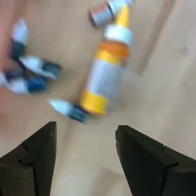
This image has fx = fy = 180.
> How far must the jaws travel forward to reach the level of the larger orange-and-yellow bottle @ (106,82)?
83 millimetres
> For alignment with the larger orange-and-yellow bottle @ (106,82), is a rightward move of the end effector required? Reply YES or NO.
YES
